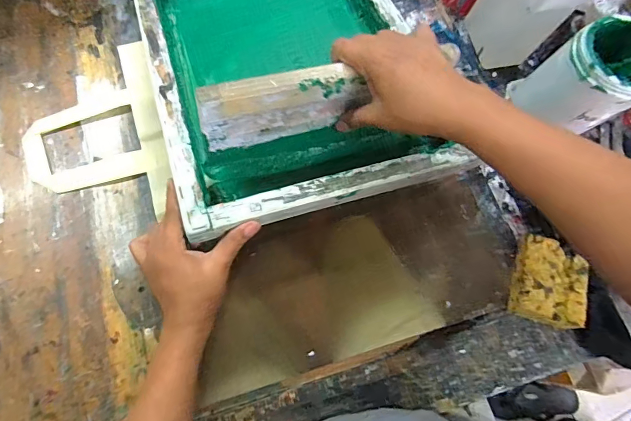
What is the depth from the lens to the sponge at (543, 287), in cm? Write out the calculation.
Edge pixels: (548, 237), (548, 326)
Actual size parallel to the image plane ≈ 10.6 cm
Size in the image = 326 - 237 = 89 px
Focal length ≈ 390 px
Distance from the camera = focal length × actual size / size in the image = 390 × 10.6 / 89 = 46.4 cm
